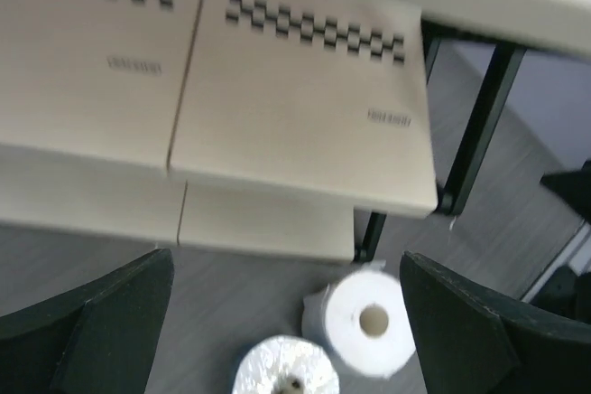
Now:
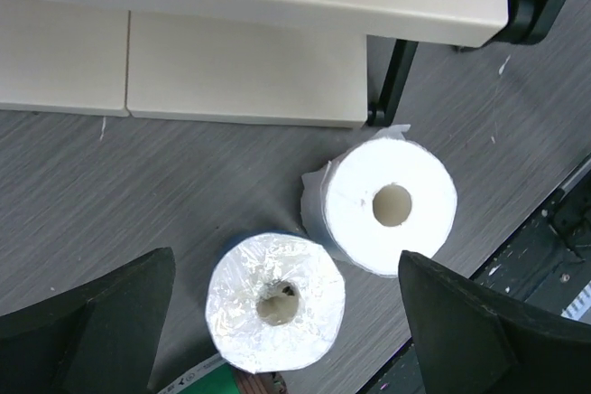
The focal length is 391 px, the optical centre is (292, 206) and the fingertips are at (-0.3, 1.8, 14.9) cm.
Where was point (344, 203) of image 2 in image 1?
[338, 317]
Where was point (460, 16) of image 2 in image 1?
[410, 200]
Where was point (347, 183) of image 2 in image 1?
[341, 302]
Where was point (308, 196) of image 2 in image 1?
[308, 313]
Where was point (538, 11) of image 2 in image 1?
[454, 199]
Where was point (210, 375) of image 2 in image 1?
out of view
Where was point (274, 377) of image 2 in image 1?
out of view
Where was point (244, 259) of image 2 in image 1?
[263, 356]
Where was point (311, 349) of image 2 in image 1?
out of view
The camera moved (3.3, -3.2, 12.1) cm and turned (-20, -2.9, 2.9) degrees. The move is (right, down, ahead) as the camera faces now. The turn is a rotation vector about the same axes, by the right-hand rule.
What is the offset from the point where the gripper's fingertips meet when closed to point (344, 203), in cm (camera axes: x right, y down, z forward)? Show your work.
Same point in image 1: (338, 317)
Lens distortion: small
Without the rotation = (338, 317) rotated by (20, 2.9, -2.9) degrees = (358, 175)
Shift in y = 175 - 203 = -28 px
Pixels from centre = 175 - 206 = -31 px
Depth = (focal length * move down - pixels from centre * move ahead) / shift = (391 * (-3.2) - (-31) * 12.1) / (-28) = (-1251.2 - (-375.1)) / (-28) = -876.1 / (-28) = 31.3 cm
Right of the camera = (x - centre x) * depth / focal length = (344 - 292) * 31.3 / 391 = 4.2 cm
Down from the camera = (y - centre y) * depth / focal length = (203 - 206) * 31.3 / 391 = -0.2 cm
From the fingertips = (right, down, depth) - fingertips = (4.2, -0.2, 31.3) - (-0.3, 1.8, 14.9) = (4.5, -2.0, 16.4) cm
Between the fingers? no
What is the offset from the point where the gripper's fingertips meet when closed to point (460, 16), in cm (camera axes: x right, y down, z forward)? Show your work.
Same point in image 1: (410, 200)
Lens distortion: small, but the shift is too small to rely on once the turn is undone
Depth by eye ~ 19.0 cm
Right of the camera ~ 8.3 cm
Down from the camera ~ -9.3 cm
From the fingertips = (right, down, depth) - fingertips = (8.3, -9.3, 19.0) - (-0.3, 1.8, 14.9) = (8.6, -11.1, 4.1) cm
Between the fingers? no
